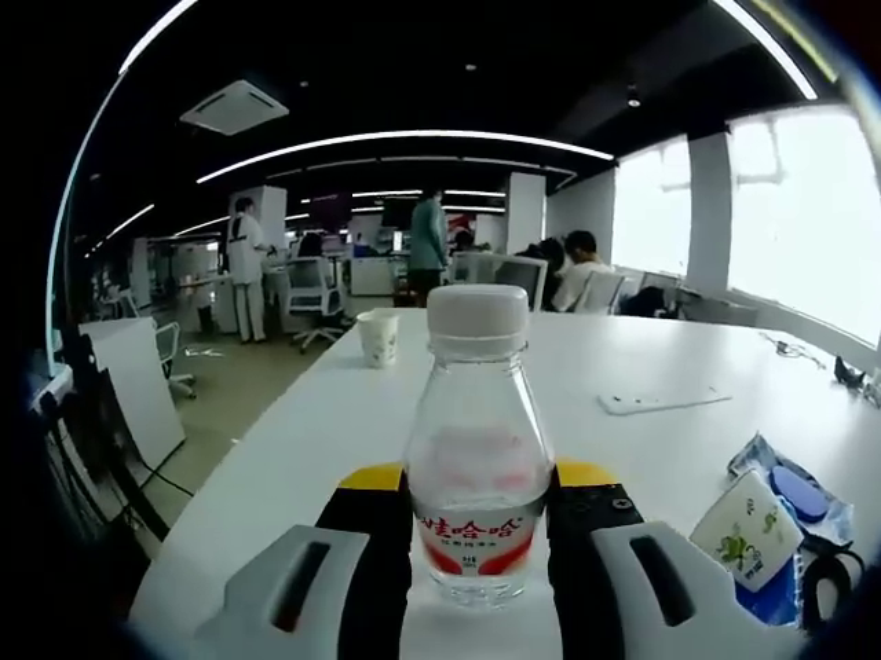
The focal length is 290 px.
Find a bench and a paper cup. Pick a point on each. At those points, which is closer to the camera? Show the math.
Bench: at (661, 365), depth ~ 50.5 cm
Paper cup: at (376, 337), depth ~ 44.0 cm
Compare the depths: 44.0 < 50.5
Closer to the camera: paper cup
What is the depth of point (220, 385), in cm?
171.7
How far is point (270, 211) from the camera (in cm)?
394.0
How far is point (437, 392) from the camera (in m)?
0.089
